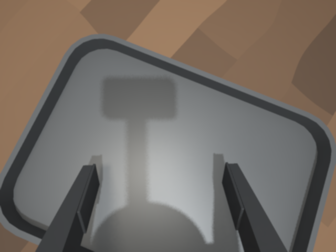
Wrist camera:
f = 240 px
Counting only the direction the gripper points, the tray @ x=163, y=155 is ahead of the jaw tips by 0.023 meters.
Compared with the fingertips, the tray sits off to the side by 0.002 meters to the right.
